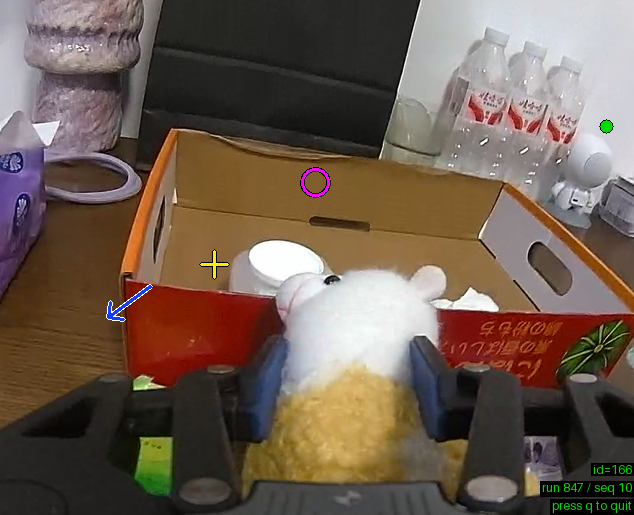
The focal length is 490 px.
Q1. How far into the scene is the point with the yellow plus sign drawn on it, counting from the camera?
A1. Somewhere near 36.2 cm.

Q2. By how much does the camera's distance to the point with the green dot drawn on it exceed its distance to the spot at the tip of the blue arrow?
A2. By about 37.2 cm.

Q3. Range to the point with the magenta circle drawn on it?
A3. 43.4 cm from the camera.

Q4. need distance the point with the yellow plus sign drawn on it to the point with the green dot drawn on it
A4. Best guess: 64.1 cm.

